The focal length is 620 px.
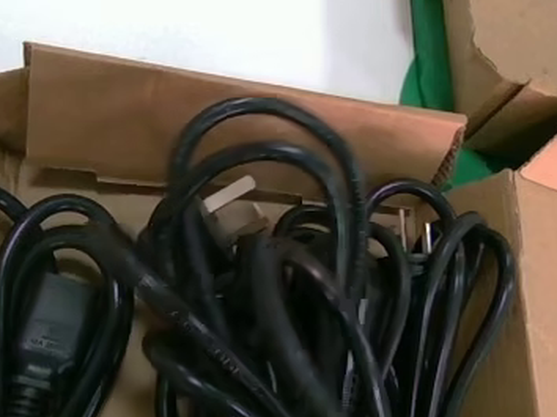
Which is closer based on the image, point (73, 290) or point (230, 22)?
point (73, 290)

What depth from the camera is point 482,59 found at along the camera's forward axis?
0.924 ft

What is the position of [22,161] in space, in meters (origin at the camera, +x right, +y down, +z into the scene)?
(-0.102, -0.019, 0.246)

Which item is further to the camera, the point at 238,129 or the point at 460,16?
the point at 460,16

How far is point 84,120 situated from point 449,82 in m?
0.18

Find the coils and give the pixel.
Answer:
[247,318]

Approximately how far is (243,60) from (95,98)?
0.333 feet

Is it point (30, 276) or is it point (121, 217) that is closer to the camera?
point (30, 276)

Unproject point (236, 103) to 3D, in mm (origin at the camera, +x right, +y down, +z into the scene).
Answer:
(-14, -36, 212)

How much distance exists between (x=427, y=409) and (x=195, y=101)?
0.14 meters

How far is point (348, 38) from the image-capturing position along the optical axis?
330 mm

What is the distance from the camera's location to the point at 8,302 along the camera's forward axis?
0.21 m

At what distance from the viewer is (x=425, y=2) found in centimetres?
34.4

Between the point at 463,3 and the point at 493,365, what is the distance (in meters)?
0.17

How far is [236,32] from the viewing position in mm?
311

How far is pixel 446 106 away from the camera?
31.5 cm

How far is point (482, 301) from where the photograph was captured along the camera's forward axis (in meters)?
0.25

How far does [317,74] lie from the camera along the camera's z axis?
315mm
